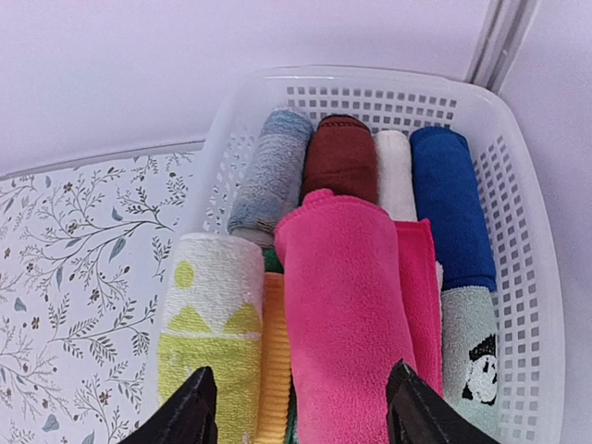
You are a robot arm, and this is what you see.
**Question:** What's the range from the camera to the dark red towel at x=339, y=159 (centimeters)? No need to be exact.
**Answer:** From where the picture was taken, the dark red towel at x=339, y=159 is about 27 centimeters away.

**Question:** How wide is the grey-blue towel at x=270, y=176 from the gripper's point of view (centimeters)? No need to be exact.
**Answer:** The grey-blue towel at x=270, y=176 has a width of 5 centimeters.

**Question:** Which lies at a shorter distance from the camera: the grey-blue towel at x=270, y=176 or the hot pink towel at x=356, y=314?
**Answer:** Out of the grey-blue towel at x=270, y=176 and the hot pink towel at x=356, y=314, closest to the camera is the hot pink towel.

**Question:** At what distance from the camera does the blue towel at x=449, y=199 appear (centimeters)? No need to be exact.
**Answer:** The range from the camera to the blue towel at x=449, y=199 is 24 centimeters.

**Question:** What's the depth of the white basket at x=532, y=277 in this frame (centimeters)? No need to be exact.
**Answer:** The white basket at x=532, y=277 sits 18 centimeters from the camera.

